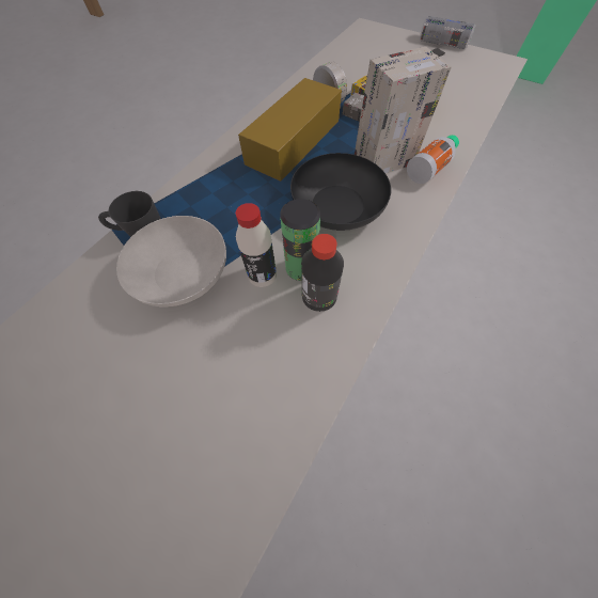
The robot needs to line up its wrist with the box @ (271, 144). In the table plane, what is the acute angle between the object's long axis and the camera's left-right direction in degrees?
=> 57°
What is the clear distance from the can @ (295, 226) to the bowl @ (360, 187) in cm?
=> 4.6 cm
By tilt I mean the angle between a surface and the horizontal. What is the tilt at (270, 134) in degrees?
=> 0°
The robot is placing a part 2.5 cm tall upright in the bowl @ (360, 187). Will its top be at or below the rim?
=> yep
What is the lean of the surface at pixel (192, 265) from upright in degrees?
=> 90°
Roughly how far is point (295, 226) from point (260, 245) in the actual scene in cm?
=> 5.5 cm
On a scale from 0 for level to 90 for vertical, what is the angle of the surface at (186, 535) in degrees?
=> 0°
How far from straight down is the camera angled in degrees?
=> 28°
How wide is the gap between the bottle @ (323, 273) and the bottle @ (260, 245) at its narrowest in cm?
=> 5.0 cm
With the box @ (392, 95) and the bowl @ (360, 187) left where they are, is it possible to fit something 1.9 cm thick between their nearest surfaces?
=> nope
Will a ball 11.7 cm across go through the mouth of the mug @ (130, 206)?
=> nope
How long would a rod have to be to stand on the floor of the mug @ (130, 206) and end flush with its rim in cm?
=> 5.6 cm
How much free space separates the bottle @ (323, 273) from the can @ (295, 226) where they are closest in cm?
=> 0.5 cm
